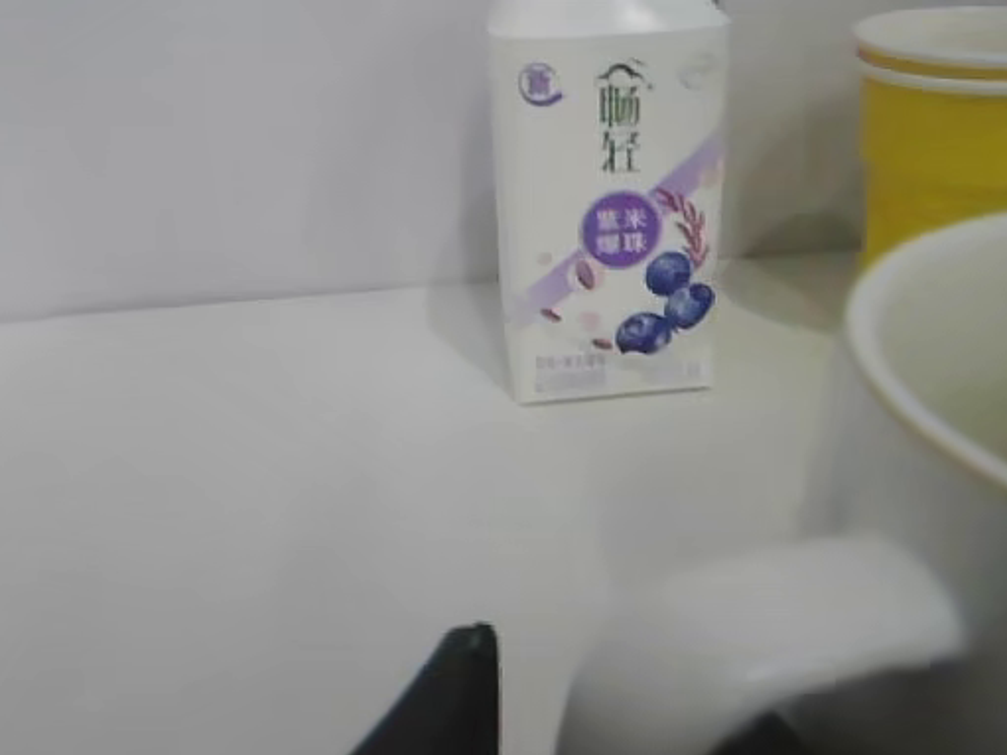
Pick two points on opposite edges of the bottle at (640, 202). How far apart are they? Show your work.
True size ≈ 5.5 cm
Edge pixels: (497, 202), (720, 202)
Apparent size = 720 - 497 = 223 px
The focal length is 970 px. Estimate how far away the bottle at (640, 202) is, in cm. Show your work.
Depth = focal length · true size / apparent size = 970 · 5.5 / 223 = 23.9 cm
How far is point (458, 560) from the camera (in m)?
0.204
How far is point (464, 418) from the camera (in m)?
0.256
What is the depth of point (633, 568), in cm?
20.1
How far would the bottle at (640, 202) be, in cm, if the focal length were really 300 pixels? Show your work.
Depth = focal length · true size / apparent size = 300 · 5.5 / 223 = 7.4 cm
